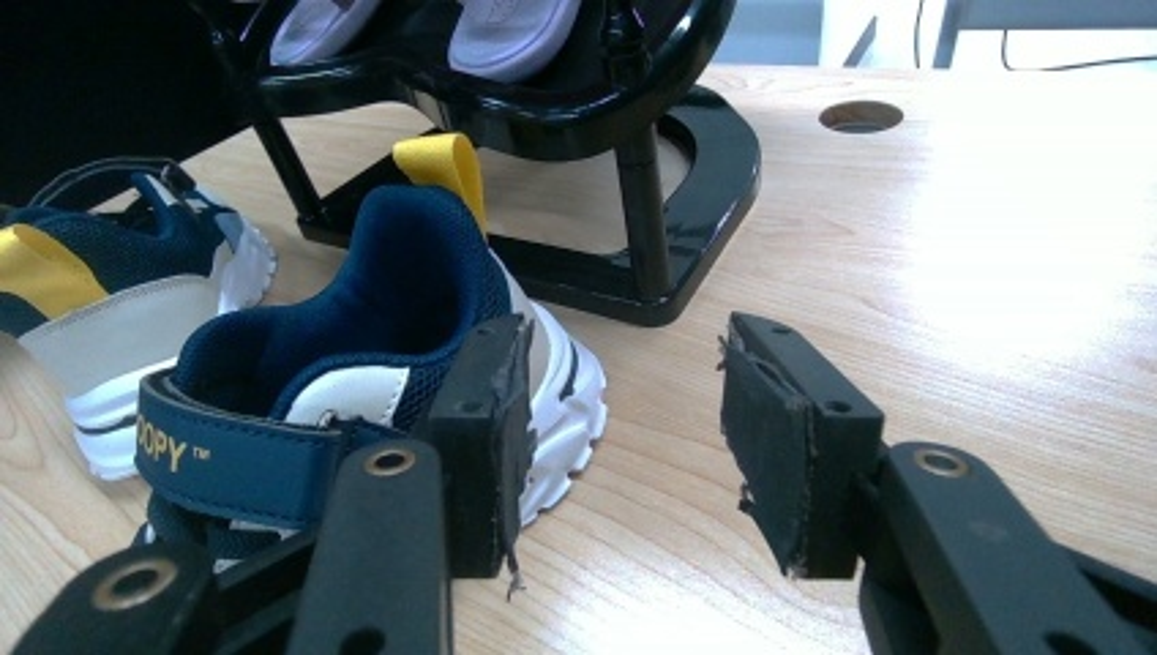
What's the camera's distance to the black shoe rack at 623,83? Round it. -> 20 centimetres
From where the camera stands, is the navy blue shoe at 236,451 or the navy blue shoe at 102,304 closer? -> the navy blue shoe at 236,451
